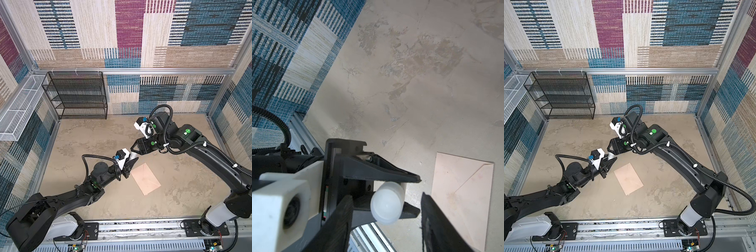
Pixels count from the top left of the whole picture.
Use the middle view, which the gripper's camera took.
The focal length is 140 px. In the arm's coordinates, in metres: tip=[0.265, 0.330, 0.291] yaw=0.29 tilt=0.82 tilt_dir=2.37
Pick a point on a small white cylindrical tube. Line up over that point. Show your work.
Small white cylindrical tube: pixel (386, 205)
Where the gripper would land: (398, 197)
Offset right in the image ≈ -0.009 m
Offset up in the image ≈ -0.006 m
Image right, in the arm's axes = (cos(yaw), sin(yaw)) = (cos(0.29), sin(0.29)) = (0.958, 0.286)
Image up, in the arm's axes = (-sin(yaw), cos(yaw)) = (-0.286, 0.958)
Move = offset right * image right + offset up * image up = -0.009 * (0.958, 0.286) + (-0.006) * (-0.286, 0.958) = (-0.007, -0.008) m
Goal = tip + move = (0.265, 0.330) + (-0.007, -0.008) = (0.258, 0.322) m
Length of the move = sqrt((-0.007)^2 + (-0.008)^2) = 0.011 m
Lined up already (within 0.02 m)? 0.011 < 0.02, so yes
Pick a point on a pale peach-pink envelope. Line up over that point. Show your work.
Pale peach-pink envelope: pixel (463, 196)
Where the gripper would land: (398, 197)
Offset right in the image ≈ 0.045 m
Offset up in the image ≈ -0.047 m
Image right, in the arm's axes = (cos(yaw), sin(yaw)) = (cos(0.29), sin(0.29)) = (0.958, 0.286)
Image up, in the arm's axes = (-sin(yaw), cos(yaw)) = (-0.286, 0.958)
Move = offset right * image right + offset up * image up = 0.045 * (0.958, 0.286) + (-0.047) * (-0.286, 0.958) = (0.057, -0.032) m
Goal = tip + move = (0.265, 0.330) + (0.057, -0.032) = (0.322, 0.298) m
Length of the move = sqrt(0.057^2 + (-0.032)^2) = 0.065 m
Lined up already (within 0.02 m)? 0.065 >= 0.02, so no
